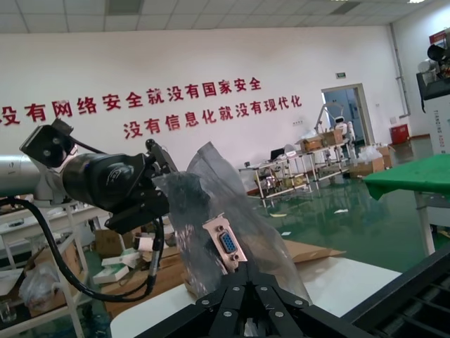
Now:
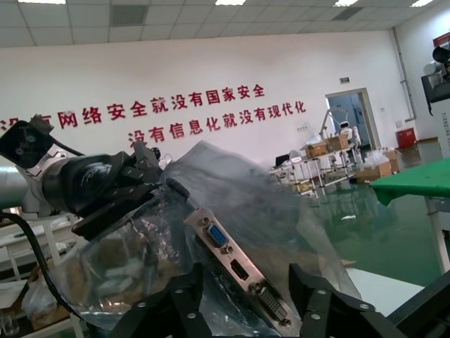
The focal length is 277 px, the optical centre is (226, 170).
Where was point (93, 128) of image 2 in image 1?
[88, 118]
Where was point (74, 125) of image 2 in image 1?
[69, 115]
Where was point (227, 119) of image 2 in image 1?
[223, 112]
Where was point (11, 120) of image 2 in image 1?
[4, 108]
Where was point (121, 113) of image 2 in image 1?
[117, 104]
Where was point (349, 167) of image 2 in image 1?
[342, 162]
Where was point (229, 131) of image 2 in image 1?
[225, 124]
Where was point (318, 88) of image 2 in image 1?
[314, 83]
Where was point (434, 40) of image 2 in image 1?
[430, 37]
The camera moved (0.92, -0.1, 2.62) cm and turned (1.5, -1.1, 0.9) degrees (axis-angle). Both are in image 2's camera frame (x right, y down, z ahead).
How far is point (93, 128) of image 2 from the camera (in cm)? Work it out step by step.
In image 1: (88, 118)
Lens distortion: small
Corrected for the turn = (88, 118) rotated by (-1.5, 1.1, -0.9) degrees = (94, 128)
Parallax in x = 94 - 93 = 1 px, too small to triangulate
Estimated depth ≈ 454.4 cm
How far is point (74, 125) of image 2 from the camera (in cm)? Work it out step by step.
In image 1: (69, 115)
Lens distortion: small
Corrected for the turn = (69, 115) rotated by (-1.5, 1.1, -0.9) degrees = (76, 125)
Parallax in x = 76 - 74 = 2 px, too small to triangulate
Estimated depth ≈ 444.7 cm
